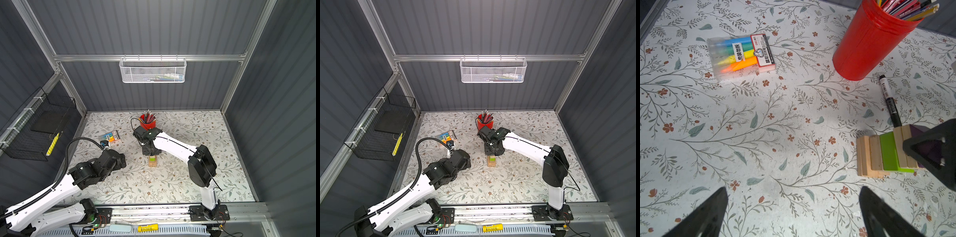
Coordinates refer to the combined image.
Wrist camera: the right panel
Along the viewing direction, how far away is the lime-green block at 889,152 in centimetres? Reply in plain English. Around 23 cm.
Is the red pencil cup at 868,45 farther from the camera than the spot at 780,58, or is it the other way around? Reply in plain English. The spot at 780,58 is more distant.
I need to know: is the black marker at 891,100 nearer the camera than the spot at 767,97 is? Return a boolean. False
